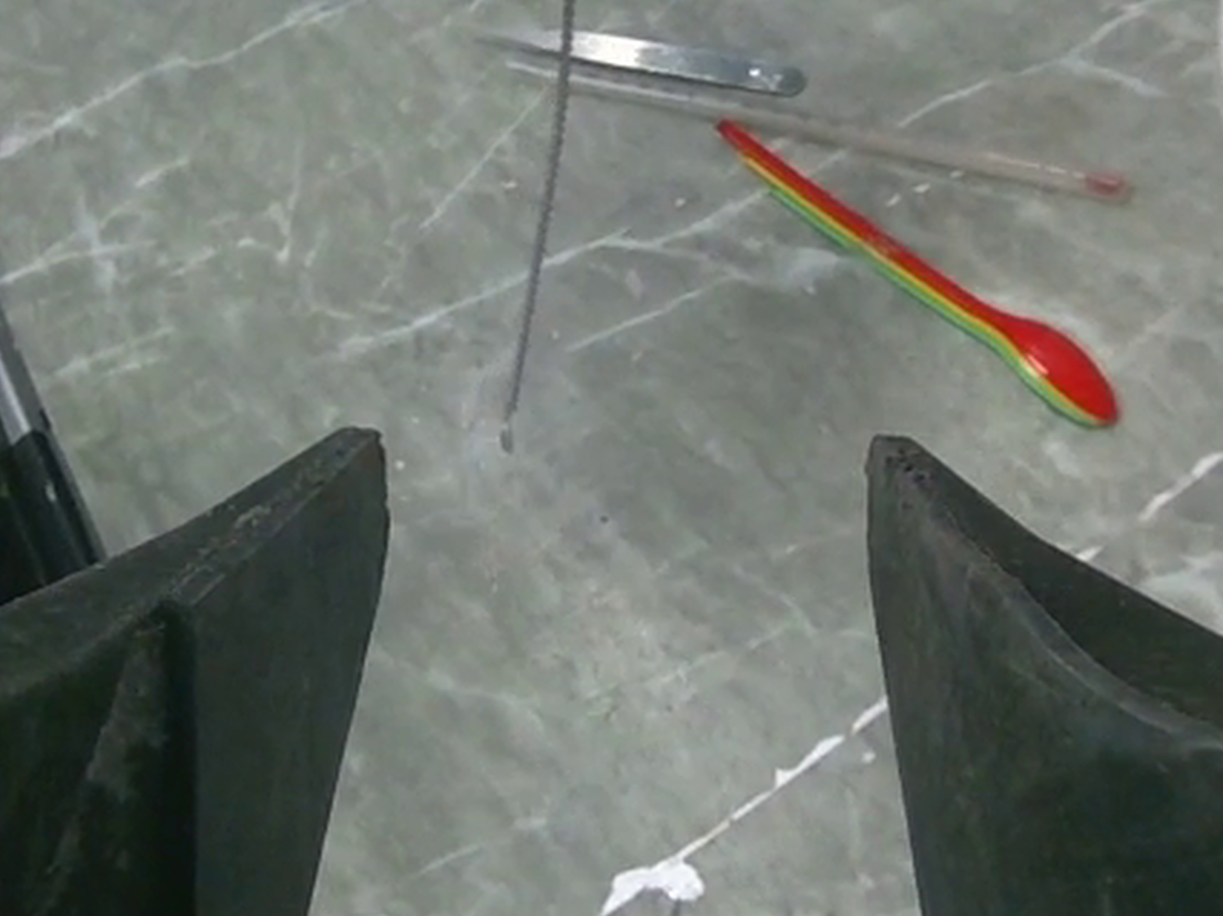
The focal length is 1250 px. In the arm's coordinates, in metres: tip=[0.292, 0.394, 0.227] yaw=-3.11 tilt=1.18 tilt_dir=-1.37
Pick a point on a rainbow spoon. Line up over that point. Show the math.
Rainbow spoon: at (1037, 351)
Going straight down, the gripper lands at: (955, 573)
Offset right in the image ~ 0.028 m
Offset up in the image ~ 0.056 m
Image right, in the arm's axes = (cos(yaw), sin(yaw)) = (cos(-3.11), sin(-3.11)) = (-1.000, -0.032)
Image up, in the arm's axes = (-sin(yaw), cos(yaw)) = (0.032, -1.000)
Move = offset right * image right + offset up * image up = 0.028 * (-1.000, -0.032) + 0.056 * (0.032, -1.000) = (-0.026, -0.057) m
Target = tip + move = (0.292, 0.394) + (-0.026, -0.057) = (0.266, 0.337) m
Distance to move = sqrt((-0.026)**2 + (-0.057)**2) = 0.063 m
Already lined up (within 0.02 m)? 0.063 >= 0.02, so no
